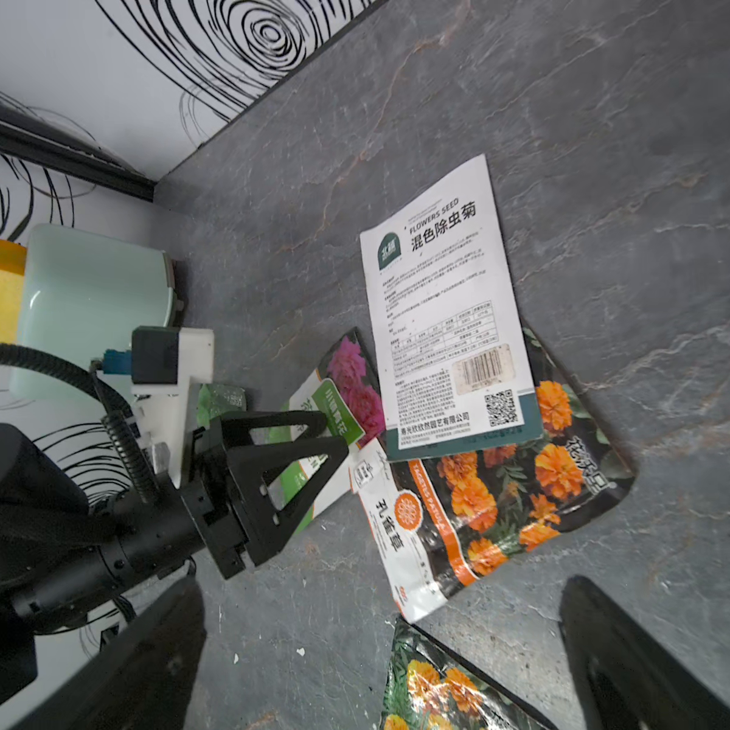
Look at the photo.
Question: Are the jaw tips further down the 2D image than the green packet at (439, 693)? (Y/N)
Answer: N.

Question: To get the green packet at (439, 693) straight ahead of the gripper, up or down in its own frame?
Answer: Down.

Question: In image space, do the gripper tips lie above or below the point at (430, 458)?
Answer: Below.

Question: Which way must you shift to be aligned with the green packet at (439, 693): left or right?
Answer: Right.

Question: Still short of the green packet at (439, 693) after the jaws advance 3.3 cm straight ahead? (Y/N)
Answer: Y.

